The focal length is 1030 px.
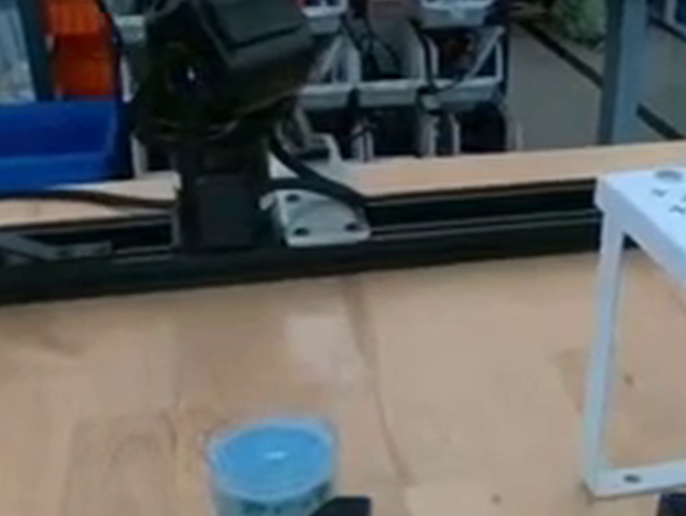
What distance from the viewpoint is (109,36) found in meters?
2.431

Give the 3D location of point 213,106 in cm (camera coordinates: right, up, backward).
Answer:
(-6.8, 7.9, -56.0)

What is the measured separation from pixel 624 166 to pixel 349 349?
0.327 meters

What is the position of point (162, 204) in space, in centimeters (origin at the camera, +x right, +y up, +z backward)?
(-11.5, 3.3, -67.6)

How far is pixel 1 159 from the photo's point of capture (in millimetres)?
2184

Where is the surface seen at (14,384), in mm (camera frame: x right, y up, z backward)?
(-162, -64, -515)

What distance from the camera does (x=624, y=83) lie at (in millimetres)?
2539

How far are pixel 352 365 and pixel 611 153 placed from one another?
1.161 feet

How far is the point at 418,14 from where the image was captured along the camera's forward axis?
218.3 cm

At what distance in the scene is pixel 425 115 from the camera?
2251 mm

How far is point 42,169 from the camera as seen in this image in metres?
2.063

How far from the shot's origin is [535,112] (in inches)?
136.42

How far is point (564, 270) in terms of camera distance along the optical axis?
1.986 feet

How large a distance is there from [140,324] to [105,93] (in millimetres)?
2037

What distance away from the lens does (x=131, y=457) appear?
1.488 feet

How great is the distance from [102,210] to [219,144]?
16.0 cm
